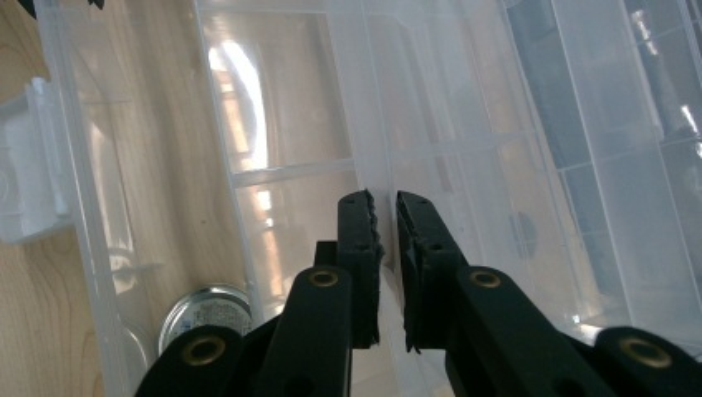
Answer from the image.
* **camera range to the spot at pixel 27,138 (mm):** 178
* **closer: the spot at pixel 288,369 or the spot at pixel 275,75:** spot at pixel 288,369
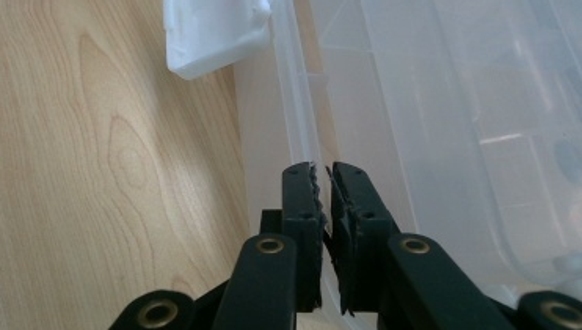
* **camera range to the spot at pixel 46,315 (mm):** 154
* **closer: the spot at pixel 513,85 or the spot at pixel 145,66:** spot at pixel 145,66
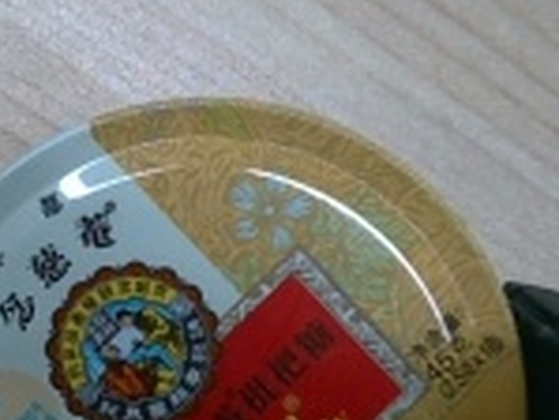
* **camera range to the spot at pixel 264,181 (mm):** 75
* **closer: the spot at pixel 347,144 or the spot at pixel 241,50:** spot at pixel 347,144
